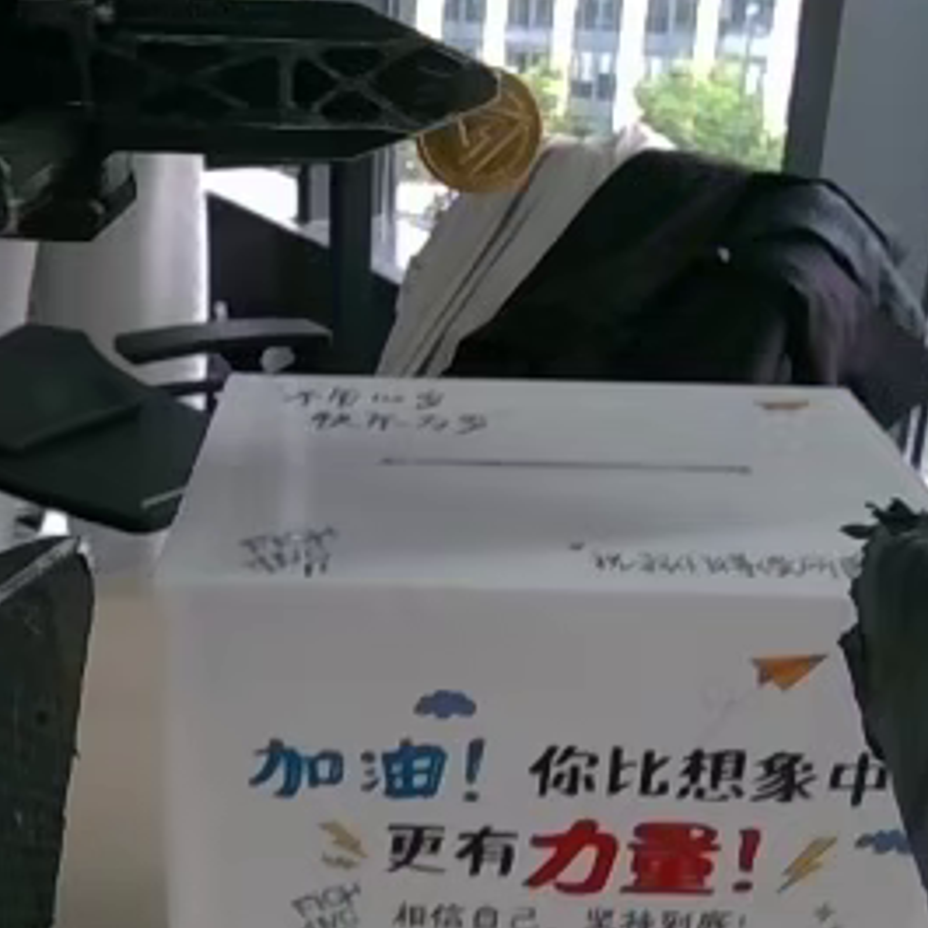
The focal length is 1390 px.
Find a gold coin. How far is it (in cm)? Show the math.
Location: (488, 148)
Endpoints: (445, 184), (538, 104)
Size in the image = sqrt((538 - 445)**2 + (184 - 104)**2) = 123 px
Real size ~ 2.3 cm
Distance from the camera = focal length * real size / size in the image = 1390 * 2.3 / 123 = 26.0 cm
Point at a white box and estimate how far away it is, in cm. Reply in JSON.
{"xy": [513, 719], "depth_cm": 25.7}
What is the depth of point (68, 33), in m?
0.24
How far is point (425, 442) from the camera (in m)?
0.31
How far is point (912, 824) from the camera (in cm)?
9.4
